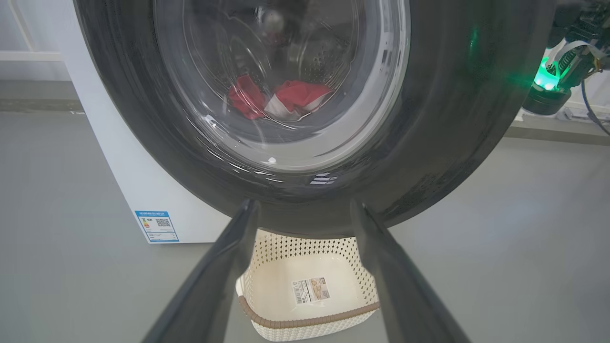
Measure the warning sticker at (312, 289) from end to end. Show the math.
True span ~ 7.4 cm
Edge pixels: (294, 293), (327, 287)
Apparent span = sqrt((327 - 294)**2 + (293 - 287)**2) = 34 px
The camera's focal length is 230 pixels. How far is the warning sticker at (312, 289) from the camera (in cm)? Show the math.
Distance from the camera = focal length * true span / apparent span = 230 * 7.4 / 34 = 50.1 cm
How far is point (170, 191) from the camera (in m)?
0.46
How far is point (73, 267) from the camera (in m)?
0.50
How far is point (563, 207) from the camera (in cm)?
78.9
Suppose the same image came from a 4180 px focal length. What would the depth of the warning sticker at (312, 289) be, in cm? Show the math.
Distance from the camera = focal length * true span / apparent span = 4180 * 7.4 / 34 = 909.8 cm
